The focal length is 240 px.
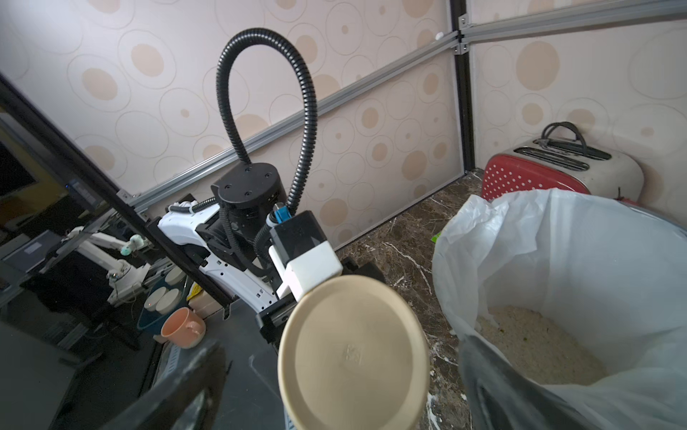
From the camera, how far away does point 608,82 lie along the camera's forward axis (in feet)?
1.566

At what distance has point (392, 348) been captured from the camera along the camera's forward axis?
0.127 meters

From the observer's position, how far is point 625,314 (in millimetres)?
320

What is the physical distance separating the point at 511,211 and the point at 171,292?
0.998m

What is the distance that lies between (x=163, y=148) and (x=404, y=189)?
0.758 metres

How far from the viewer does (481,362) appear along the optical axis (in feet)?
0.263

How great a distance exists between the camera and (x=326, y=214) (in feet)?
2.779

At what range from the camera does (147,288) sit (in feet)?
3.738

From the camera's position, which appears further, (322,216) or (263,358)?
(322,216)

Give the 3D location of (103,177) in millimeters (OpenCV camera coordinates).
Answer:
(-575, -81, 576)

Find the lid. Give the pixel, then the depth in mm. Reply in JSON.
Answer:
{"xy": [353, 354], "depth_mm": 126}

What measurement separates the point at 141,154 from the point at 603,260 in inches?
36.03

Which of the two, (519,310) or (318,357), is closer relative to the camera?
(318,357)

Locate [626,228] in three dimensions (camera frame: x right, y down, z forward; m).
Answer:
(0.349, 0.017, 0.293)

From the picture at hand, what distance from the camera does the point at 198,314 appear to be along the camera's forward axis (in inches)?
32.69

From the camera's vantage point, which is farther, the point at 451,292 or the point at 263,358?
the point at 263,358

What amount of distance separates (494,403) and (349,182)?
0.763m

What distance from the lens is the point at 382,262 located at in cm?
73.7
